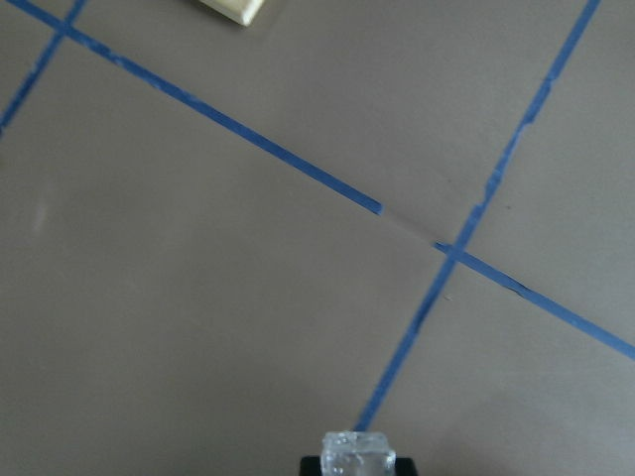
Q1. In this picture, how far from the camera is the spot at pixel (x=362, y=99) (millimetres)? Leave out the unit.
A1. 406

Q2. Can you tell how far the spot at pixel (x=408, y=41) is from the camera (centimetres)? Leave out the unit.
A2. 41.1

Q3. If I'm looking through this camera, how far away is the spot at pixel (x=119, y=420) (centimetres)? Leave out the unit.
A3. 38.2

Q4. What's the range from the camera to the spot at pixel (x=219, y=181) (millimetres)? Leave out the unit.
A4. 401

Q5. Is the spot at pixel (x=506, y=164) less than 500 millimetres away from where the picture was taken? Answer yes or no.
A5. yes

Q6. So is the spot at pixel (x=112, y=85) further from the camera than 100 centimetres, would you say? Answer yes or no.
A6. no

